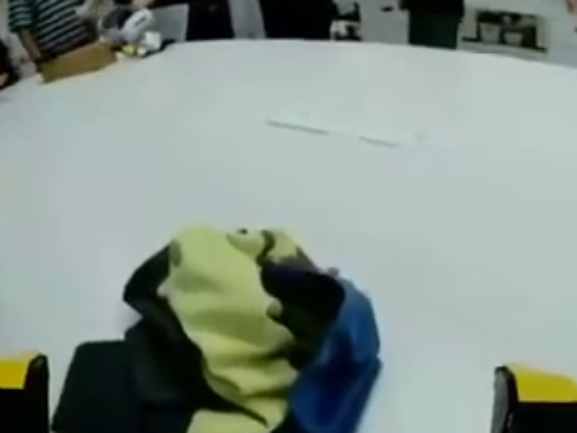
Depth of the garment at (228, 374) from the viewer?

0.219 metres

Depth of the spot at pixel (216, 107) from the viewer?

0.749 metres

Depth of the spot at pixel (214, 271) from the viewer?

0.245 metres

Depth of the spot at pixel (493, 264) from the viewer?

0.333 metres

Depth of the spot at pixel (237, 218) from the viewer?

0.441 metres

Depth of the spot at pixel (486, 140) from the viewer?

0.518 metres

